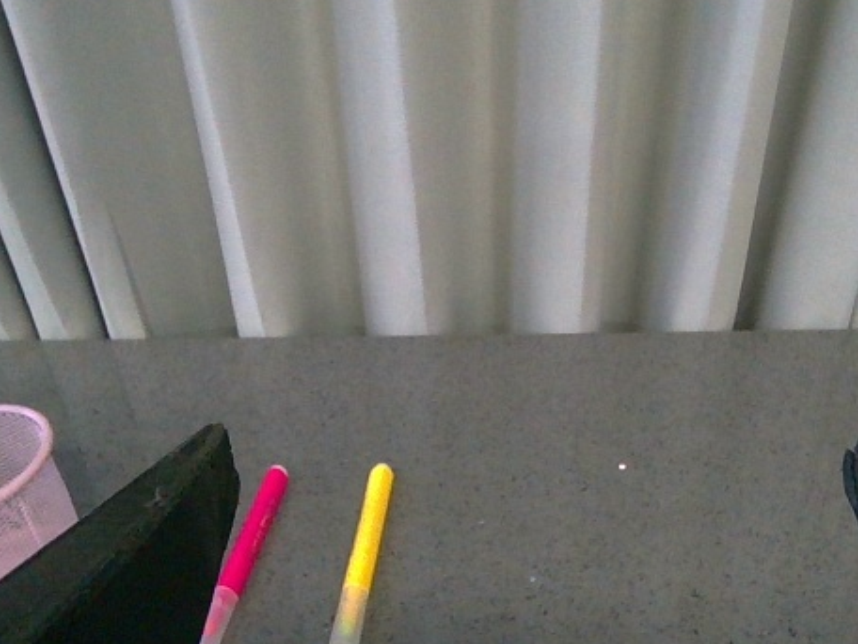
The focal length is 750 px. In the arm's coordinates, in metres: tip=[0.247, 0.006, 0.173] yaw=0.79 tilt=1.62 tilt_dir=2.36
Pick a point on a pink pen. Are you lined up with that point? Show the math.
Pink pen: pixel (236, 573)
Spot straight below the gripper: below the image
Offset right in the image ≈ -0.150 m
Offset up in the image ≈ 0.226 m
Image right, in the arm's axes = (cos(yaw), sin(yaw)) = (cos(0.79), sin(0.79)) = (0.704, 0.710)
Image up, in the arm's axes = (-sin(yaw), cos(yaw)) = (-0.710, 0.704)
Move = offset right * image right + offset up * image up = -0.150 * (0.704, 0.710) + 0.226 * (-0.710, 0.704) = (-0.266, 0.053) m
Target = tip + move = (0.247, 0.006) + (-0.266, 0.053) = (-0.019, 0.059) m
Length of the move = sqrt((-0.266)^2 + 0.053^2) = 0.271 m
Lined up (within 0.02 m)? 0.271 >= 0.02, so no
